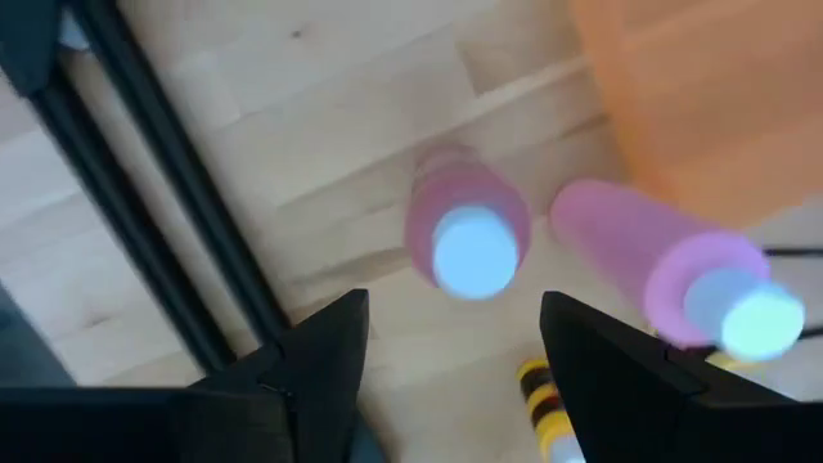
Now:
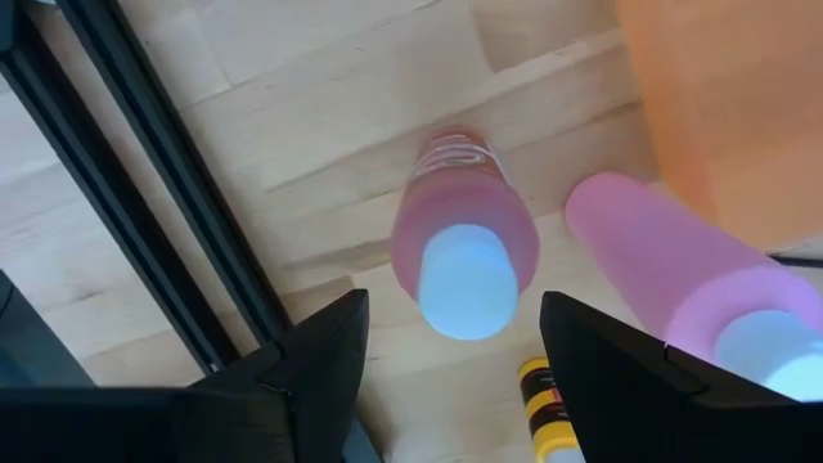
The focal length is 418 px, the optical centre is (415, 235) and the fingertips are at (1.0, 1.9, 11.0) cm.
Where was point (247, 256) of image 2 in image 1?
[257, 274]
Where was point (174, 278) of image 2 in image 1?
[187, 299]
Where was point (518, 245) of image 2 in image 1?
[515, 220]
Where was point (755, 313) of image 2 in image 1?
[712, 271]
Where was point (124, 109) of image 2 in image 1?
[145, 141]
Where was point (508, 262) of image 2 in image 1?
[507, 233]
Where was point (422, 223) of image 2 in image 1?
[431, 208]
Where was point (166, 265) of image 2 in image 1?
[179, 287]
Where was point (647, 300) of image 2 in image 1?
[624, 272]
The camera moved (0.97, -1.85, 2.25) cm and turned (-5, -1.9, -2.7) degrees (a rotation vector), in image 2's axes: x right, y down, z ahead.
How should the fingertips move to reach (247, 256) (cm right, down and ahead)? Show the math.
Same point in image 1: (257, 274)
Lens distortion: small
With the camera's turn undone = (257, 274) rotated by (5, 1.9, 2.7) degrees = (272, 230)
Disparity in y = 230 - 256 = -26 px
Pixels from centre = 230 - 235 = -5 px
Depth = (focal length × move down - pixels from centre × move ahead) / disparity = (418 × (-1.85) - (-5) × 2.25) / (-26) = (-773.3 - (-11.25)) / (-26) = -762.05 / (-26) = 29.3 cm
Right of the camera = (x - centre x) × depth / focal length = (247 - 415) × 29.3 / 418 = -11.8 cm
Down from the camera = (y - centre y) × depth / focal length = (256 - 235) × 29.3 / 418 = 1.5 cm
Offset = (right, down, depth) - fingertips = (-11.8, 1.5, 29.3) - (1.0, 1.9, 11.0) = (-12.8, -0.4, 18.3) cm
Between the fingers? no
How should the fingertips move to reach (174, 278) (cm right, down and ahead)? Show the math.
Same point in image 1: (187, 299)
Lens distortion: small
With the camera's turn undone = (187, 299) rotated by (5, 1.9, 2.7) degrees = (205, 251)
Disparity in x = 205 - 174 = 31 px
Pixels from centre = 205 - 415 = -210 px
Depth = (focal length × move right - pixels from centre × move ahead) / disparity = (418 × 0.97 - (-210) × 2.25) / 31 = (405.46 - (-472.5)) / 31 = 877.96 / 31 = 28.3 cm
Right of the camera ≈ -16.5 cm
Down from the camera ≈ 2.9 cm
Offset = (right, down, depth) - fingertips = (-16.5, 2.9, 28.3) - (1.0, 1.9, 11.0) = (-17.5, 1.0, 17.3) cm
Between the fingers? no
